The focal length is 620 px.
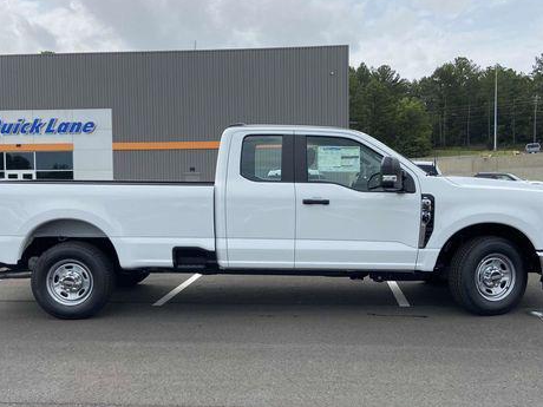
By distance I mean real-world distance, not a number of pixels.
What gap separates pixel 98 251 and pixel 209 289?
231 cm

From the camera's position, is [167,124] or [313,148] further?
[167,124]

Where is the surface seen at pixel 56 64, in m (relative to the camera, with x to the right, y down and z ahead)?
(-11.07, -7.14, 32.58)

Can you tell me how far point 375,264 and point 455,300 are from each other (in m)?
1.41

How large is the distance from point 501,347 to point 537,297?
104 inches

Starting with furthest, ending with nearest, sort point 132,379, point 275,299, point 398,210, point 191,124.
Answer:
point 191,124 > point 275,299 > point 398,210 > point 132,379

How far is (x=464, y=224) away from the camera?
266 inches

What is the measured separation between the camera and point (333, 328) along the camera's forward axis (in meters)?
6.63

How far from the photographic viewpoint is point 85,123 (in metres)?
32.2

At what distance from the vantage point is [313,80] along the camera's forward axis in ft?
101

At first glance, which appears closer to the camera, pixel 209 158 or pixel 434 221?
pixel 434 221

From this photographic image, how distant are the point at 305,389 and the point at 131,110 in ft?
95.1

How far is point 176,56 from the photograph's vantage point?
105ft

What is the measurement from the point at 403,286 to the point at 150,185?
164 inches

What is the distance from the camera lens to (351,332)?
6.49 m

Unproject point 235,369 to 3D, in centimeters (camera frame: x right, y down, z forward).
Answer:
(-31, 142, 527)

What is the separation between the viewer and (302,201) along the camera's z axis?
6.75 meters

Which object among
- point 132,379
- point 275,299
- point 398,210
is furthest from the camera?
point 275,299

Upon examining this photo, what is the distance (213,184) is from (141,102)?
26.3 metres

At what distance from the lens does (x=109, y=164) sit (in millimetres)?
32066

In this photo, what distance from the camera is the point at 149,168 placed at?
32.0 m

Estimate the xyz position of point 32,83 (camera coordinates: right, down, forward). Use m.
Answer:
(-12.29, -6.18, 32.59)

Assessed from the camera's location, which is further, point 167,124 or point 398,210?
point 167,124
